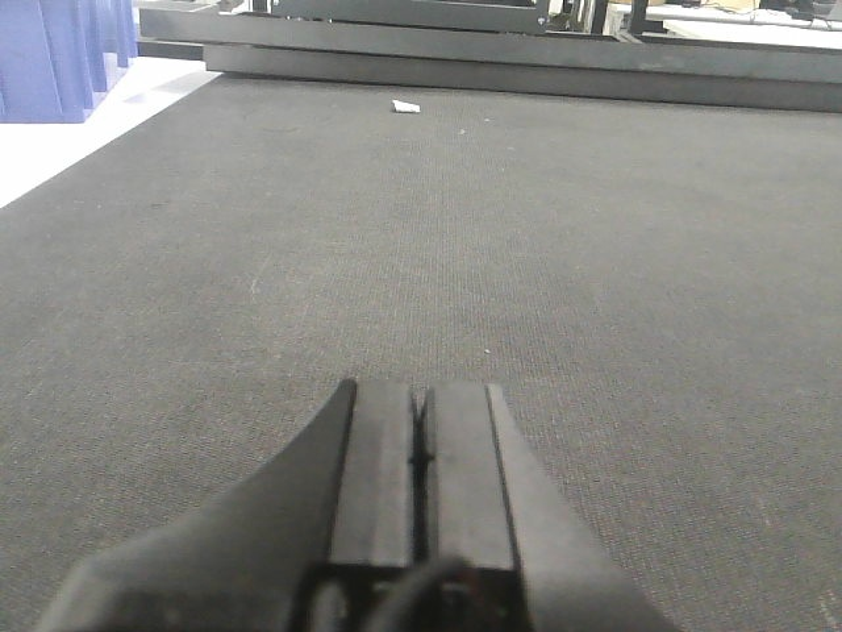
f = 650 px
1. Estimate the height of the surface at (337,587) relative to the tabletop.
approx. 13.6 cm
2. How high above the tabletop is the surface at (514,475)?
approx. 13.2 cm
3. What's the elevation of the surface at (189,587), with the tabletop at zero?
approx. 14.3 cm
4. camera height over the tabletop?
approx. 19.9 cm
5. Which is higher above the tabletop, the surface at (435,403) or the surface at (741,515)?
the surface at (435,403)
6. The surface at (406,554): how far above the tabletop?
approx. 13.5 cm
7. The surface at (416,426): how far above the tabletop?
approx. 13.1 cm
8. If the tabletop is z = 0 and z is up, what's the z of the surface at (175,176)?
approx. 0.0 cm
